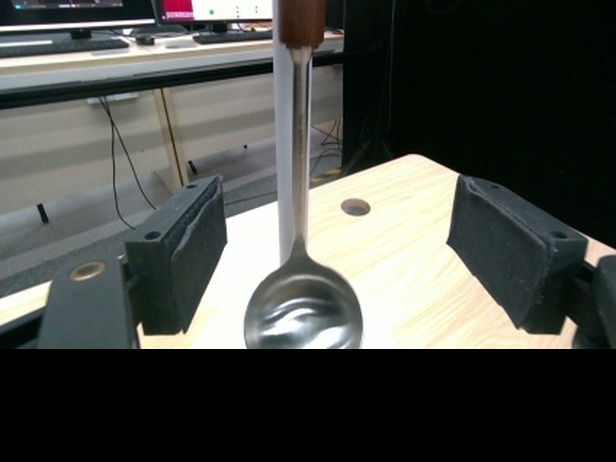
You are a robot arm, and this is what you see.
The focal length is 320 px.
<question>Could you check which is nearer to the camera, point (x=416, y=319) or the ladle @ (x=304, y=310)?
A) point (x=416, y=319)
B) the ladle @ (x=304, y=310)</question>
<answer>B)</answer>
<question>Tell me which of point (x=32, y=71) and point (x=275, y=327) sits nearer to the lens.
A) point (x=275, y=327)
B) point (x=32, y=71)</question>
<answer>A)</answer>
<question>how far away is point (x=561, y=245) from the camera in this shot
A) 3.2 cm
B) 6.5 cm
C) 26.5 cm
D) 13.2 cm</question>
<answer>B)</answer>
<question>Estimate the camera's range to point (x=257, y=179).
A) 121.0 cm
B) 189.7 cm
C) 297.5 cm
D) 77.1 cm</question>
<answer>B)</answer>
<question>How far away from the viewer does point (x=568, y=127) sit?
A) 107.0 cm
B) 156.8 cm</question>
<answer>A)</answer>
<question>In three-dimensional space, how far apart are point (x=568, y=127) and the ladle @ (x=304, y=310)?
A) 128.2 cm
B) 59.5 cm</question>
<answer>A)</answer>
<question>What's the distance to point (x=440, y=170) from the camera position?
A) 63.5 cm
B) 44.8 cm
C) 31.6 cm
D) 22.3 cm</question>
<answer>A)</answer>
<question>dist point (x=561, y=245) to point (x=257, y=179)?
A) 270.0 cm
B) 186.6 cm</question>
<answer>B)</answer>
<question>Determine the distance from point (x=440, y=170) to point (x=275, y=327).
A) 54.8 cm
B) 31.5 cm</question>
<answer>A)</answer>
